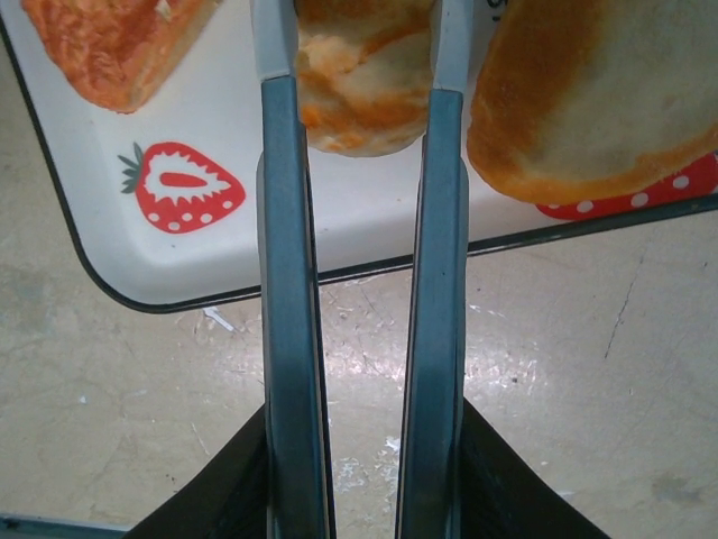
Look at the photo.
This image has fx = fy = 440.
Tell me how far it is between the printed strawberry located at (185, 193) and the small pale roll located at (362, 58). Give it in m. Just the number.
0.126

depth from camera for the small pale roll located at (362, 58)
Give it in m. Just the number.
0.142

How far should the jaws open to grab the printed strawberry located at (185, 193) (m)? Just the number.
0.055

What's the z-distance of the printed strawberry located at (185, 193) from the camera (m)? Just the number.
0.224

